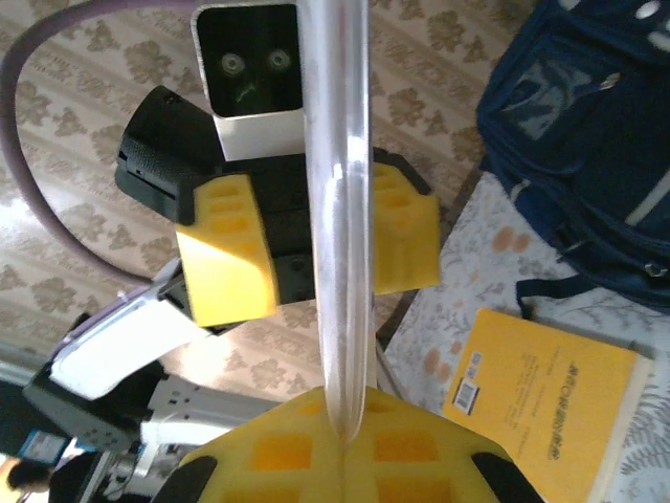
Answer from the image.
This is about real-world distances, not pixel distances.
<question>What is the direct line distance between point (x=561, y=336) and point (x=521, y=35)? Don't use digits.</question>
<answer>Thirty-six centimetres</answer>
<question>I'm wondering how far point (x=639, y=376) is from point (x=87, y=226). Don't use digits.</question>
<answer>Seventy-six centimetres</answer>
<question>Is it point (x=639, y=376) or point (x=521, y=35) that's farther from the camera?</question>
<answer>Point (x=521, y=35)</answer>
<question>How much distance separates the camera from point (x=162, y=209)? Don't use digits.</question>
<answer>Twenty-six centimetres</answer>
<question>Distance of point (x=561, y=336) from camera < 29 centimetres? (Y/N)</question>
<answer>N</answer>
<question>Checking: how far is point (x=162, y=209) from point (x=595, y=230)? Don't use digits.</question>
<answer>Thirty-five centimetres</answer>
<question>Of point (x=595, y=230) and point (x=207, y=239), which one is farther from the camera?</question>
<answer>Point (x=595, y=230)</answer>
